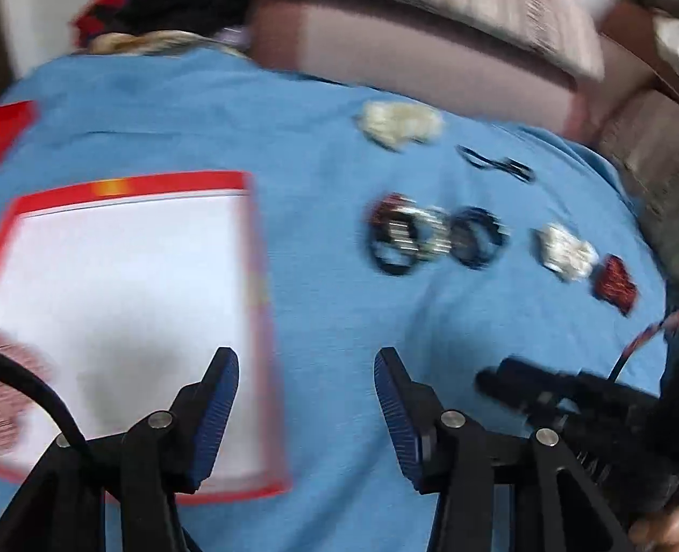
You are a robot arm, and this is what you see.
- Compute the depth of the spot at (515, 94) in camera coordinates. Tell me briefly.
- I'd estimate 0.561 m.
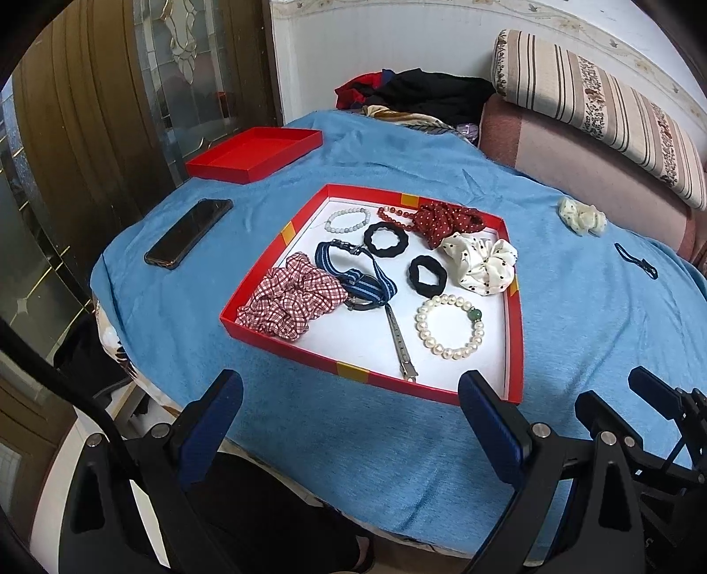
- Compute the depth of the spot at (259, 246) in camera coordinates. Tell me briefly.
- I'd estimate 0.328 m.
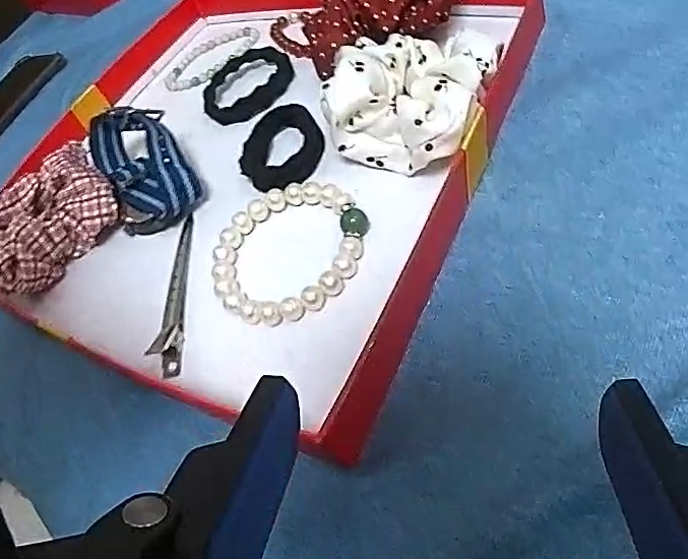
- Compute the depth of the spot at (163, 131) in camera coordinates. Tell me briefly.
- I'd estimate 0.298 m.
